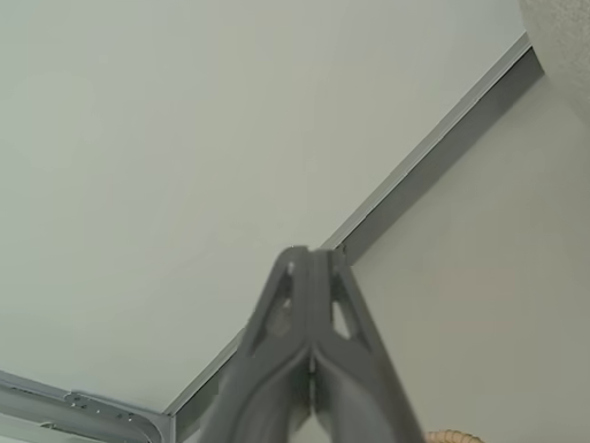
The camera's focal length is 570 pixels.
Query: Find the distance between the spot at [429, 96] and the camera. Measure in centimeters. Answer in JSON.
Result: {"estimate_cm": 67.2}
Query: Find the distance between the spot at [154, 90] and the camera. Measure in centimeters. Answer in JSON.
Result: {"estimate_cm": 61.1}
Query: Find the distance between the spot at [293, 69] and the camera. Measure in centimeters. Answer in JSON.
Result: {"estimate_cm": 62.4}
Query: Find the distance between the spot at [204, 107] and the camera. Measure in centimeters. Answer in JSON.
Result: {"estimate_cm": 63.3}
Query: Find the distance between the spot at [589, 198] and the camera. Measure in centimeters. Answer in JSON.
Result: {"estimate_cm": 57.7}
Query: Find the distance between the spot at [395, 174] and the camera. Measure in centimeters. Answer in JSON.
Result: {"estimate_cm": 73.2}
